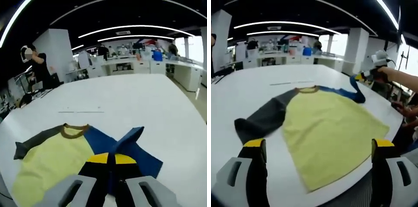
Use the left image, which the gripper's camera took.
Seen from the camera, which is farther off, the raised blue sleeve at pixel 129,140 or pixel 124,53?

Probably pixel 124,53.

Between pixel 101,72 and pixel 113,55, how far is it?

Somewhere around 336.5 centimeters.

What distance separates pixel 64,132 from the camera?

Roughly 33.2 centimeters.

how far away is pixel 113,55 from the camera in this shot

Approximately 487.0 centimeters.

